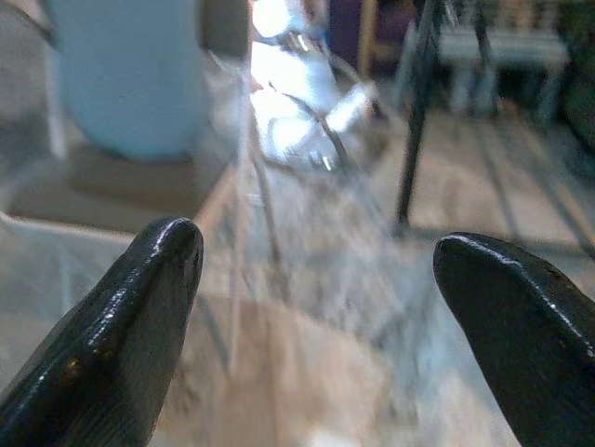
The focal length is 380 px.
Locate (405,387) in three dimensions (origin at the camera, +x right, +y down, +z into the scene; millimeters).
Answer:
(227, 356, 821)

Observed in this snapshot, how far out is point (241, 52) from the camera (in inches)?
25.92

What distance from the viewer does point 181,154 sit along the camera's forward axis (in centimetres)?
72.8

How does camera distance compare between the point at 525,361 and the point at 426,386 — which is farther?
the point at 426,386

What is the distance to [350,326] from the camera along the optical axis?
36.23 inches

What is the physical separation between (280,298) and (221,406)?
0.938 feet

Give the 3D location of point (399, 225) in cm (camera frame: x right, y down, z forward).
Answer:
(27.6, 0.7, 106.9)

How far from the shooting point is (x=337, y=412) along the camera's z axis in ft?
2.591

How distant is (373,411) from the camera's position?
79.0cm

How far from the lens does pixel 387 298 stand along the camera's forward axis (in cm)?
97.6

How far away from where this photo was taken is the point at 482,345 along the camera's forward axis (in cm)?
8.4

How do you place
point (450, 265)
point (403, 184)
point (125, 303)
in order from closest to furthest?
point (125, 303) < point (450, 265) < point (403, 184)

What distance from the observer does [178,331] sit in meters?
0.086

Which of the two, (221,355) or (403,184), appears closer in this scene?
(221,355)

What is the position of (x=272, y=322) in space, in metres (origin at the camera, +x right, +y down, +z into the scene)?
(-0.069, 0.242, 0.928)

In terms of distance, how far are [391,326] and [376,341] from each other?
0.189 feet

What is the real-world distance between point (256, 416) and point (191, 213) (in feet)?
1.491

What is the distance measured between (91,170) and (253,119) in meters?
0.322

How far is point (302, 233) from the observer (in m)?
1.137

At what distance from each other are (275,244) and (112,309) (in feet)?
3.432

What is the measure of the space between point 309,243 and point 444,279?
1.010 m

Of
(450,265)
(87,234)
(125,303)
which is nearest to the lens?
(125,303)

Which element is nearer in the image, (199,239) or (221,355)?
(199,239)
